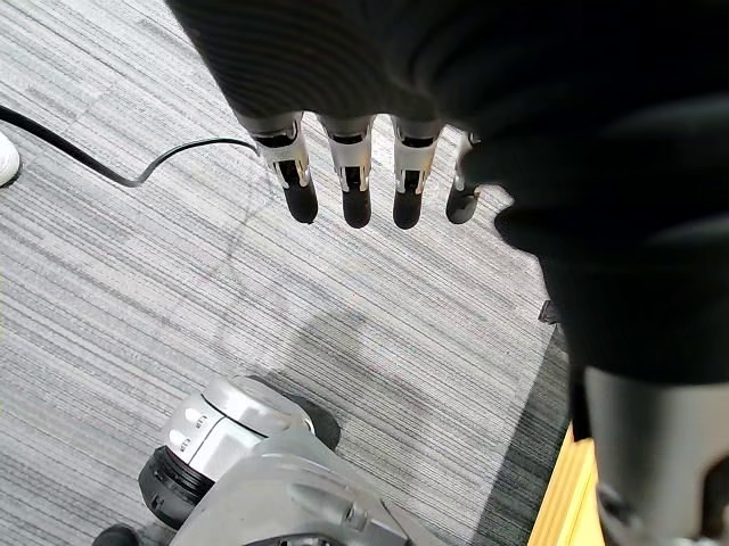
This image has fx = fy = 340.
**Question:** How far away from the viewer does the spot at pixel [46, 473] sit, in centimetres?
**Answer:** The depth is 44.6 cm.

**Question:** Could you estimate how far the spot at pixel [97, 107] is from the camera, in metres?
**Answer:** I'd say 0.555 m.

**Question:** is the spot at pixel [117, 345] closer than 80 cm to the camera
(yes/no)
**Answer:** Yes

